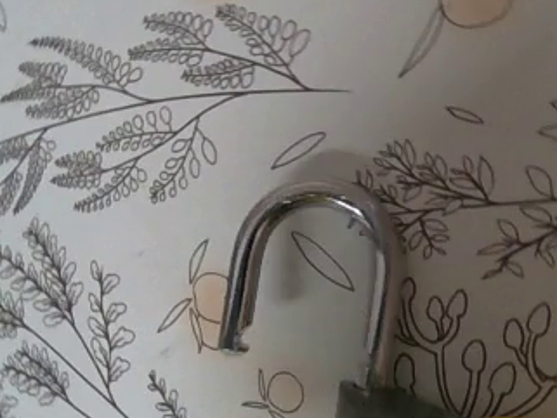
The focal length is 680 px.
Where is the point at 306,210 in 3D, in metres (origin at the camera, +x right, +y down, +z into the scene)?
(0.005, 0.000, 0.112)

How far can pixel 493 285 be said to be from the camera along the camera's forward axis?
0.318 ft

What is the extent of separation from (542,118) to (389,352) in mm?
42

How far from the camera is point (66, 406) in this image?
137 millimetres

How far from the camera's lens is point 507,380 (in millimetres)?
96

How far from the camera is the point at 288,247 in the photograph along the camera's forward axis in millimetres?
114

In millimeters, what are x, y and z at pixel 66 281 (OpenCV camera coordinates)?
(-40, 14, 137)

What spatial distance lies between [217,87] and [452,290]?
54 millimetres

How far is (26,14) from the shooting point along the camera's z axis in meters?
0.143

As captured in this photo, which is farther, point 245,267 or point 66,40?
point 66,40

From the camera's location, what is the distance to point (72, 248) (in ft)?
0.449

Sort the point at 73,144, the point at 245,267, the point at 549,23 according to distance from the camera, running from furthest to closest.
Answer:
the point at 73,144 → the point at 245,267 → the point at 549,23

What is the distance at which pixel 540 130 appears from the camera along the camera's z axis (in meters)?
0.093

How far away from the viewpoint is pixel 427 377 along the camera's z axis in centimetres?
10.2

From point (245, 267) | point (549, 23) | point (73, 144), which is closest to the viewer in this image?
point (549, 23)

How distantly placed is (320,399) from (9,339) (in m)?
0.070

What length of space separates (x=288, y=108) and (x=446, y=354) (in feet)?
0.155

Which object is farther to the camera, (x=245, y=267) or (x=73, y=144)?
(x=73, y=144)

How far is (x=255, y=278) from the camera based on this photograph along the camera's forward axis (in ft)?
0.374

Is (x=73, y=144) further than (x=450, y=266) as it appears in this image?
Yes

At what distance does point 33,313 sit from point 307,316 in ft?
0.200

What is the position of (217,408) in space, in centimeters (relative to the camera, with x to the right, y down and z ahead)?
(-1.0, 3.5, 12.0)
